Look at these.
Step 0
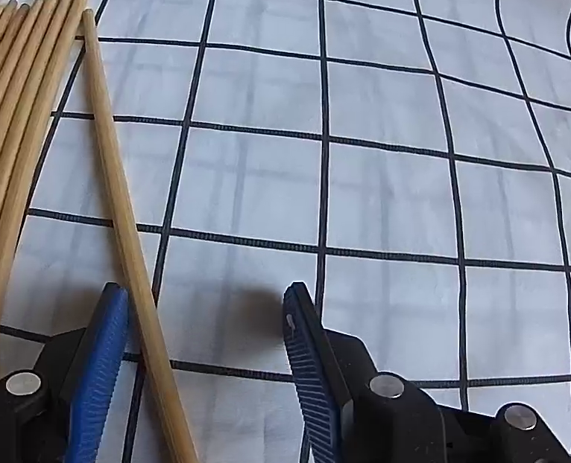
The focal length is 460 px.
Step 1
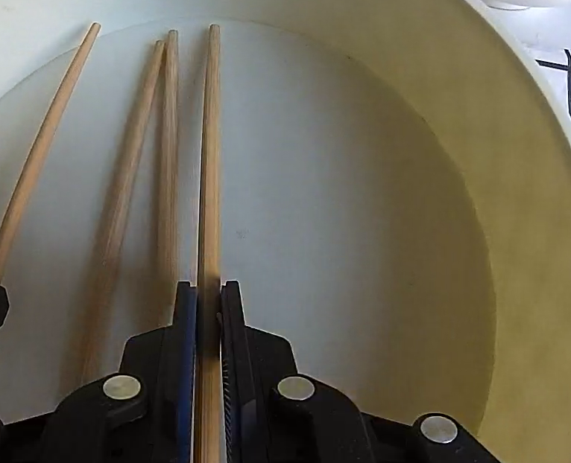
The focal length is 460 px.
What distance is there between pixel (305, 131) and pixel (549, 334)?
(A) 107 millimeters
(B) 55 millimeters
A

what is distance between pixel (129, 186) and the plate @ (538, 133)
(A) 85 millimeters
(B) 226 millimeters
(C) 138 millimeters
C

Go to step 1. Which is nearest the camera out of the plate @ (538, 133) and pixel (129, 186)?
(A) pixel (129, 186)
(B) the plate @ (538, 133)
B

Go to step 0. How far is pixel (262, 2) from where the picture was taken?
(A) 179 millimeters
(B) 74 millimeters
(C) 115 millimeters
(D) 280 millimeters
A

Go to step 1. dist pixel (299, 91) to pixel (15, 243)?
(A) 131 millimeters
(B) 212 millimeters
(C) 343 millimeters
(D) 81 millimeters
A

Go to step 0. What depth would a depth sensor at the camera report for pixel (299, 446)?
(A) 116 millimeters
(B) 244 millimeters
A

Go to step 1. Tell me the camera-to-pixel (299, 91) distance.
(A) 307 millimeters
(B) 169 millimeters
B

